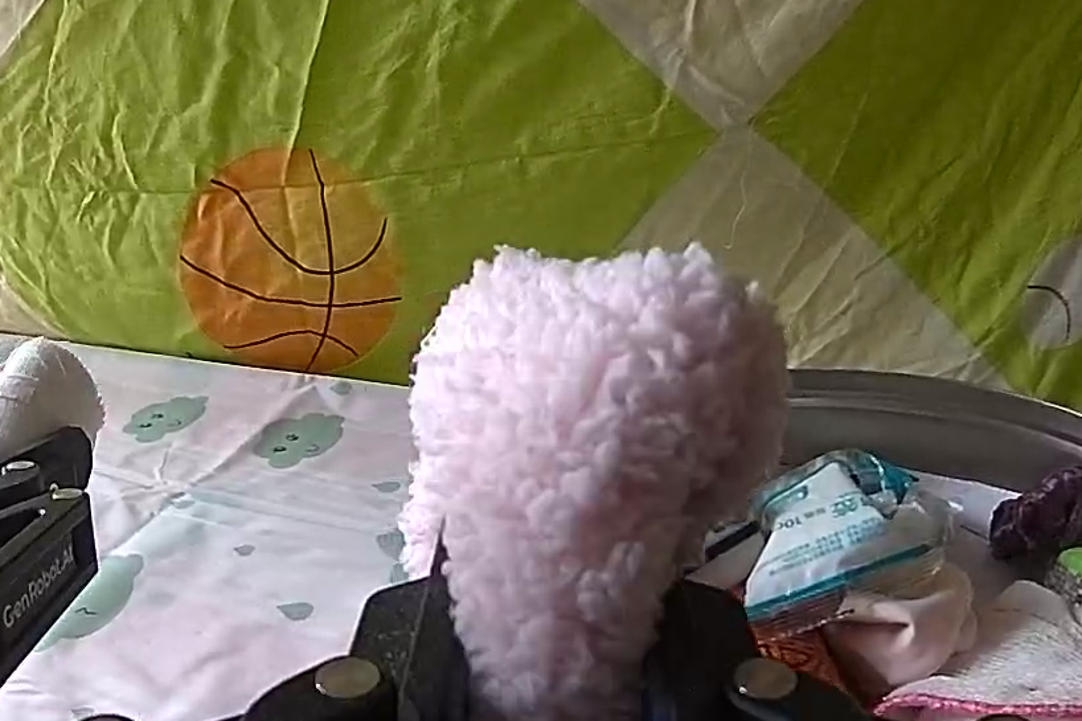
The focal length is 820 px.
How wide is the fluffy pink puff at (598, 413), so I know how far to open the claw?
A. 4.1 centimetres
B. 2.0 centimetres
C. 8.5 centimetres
A. 4.1 centimetres
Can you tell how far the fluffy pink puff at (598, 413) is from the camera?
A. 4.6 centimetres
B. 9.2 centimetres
B. 9.2 centimetres
